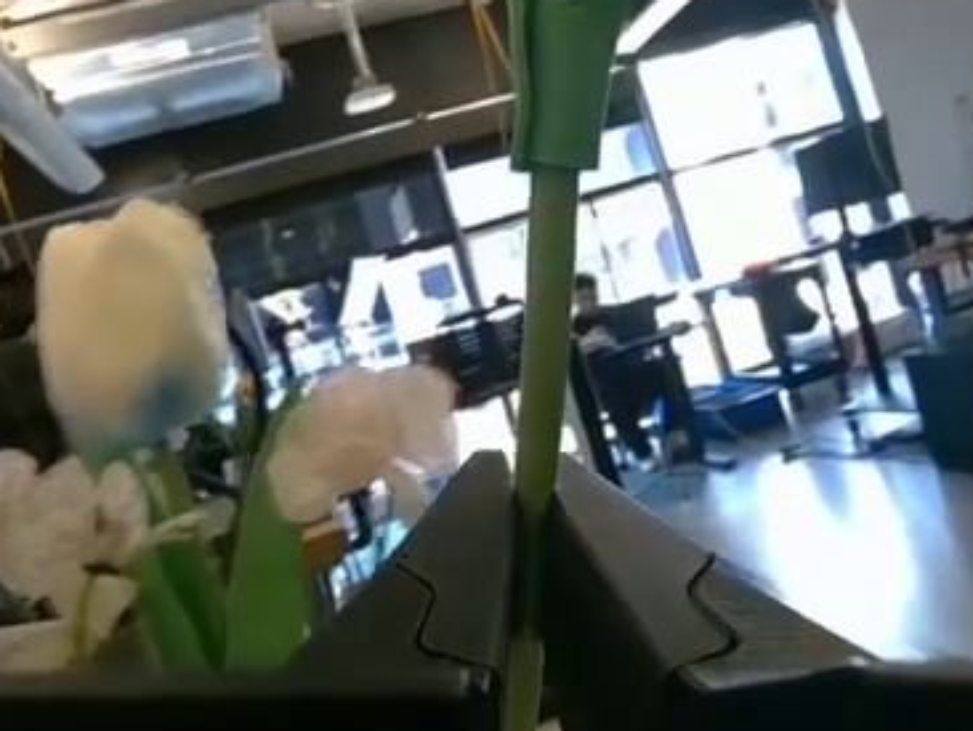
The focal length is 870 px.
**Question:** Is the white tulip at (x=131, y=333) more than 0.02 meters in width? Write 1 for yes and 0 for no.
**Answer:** 1

